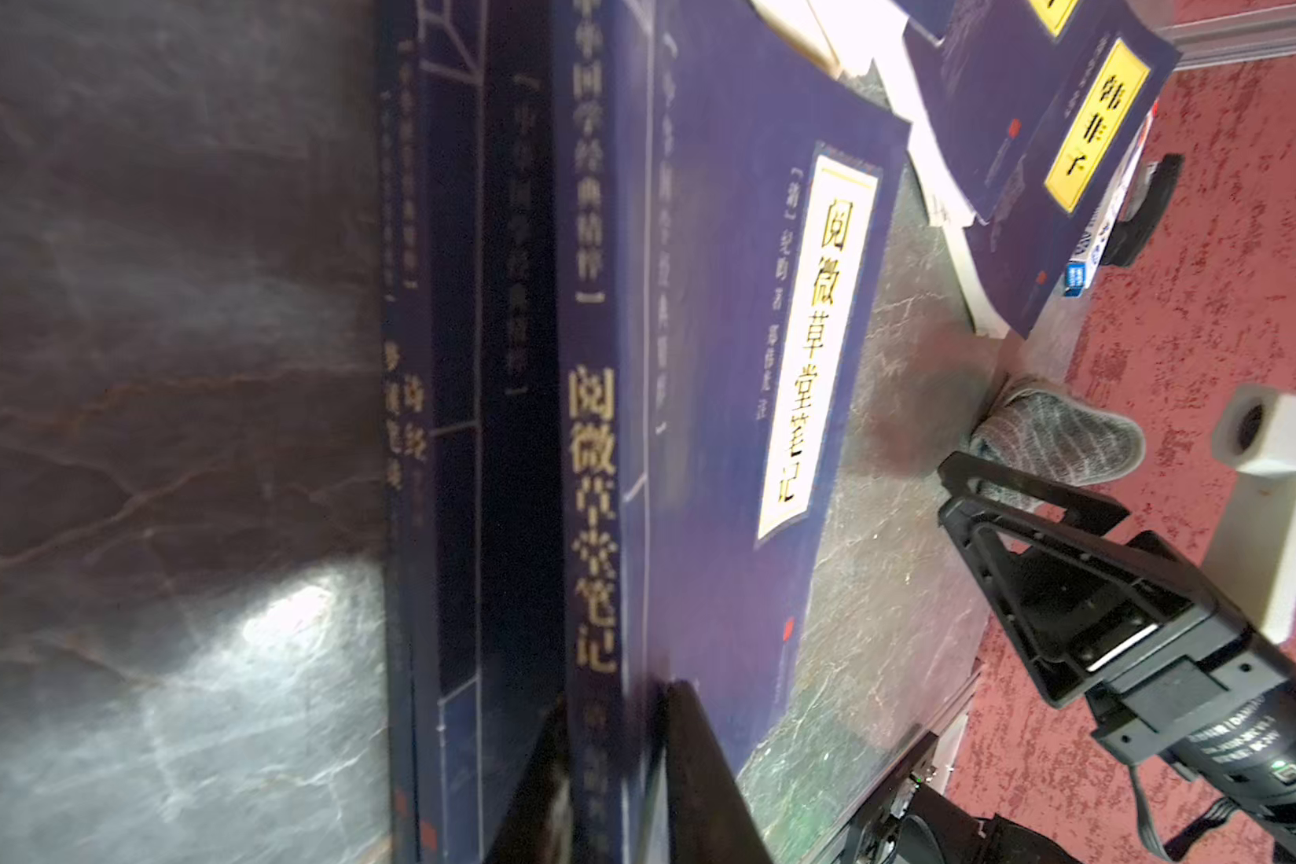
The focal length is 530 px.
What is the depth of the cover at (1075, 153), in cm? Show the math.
Real size ~ 18.7 cm
Edge pixels: (986, 297), (1152, 32)
Size in pixels = sqrt((1152 - 986)**2 + (297 - 32)**2) = 313 px
Depth = focal length * real size / size in pixels = 530 * 18.7 / 313 = 31.7 cm
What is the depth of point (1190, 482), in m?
0.587
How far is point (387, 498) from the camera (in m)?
0.107
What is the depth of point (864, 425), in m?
0.259
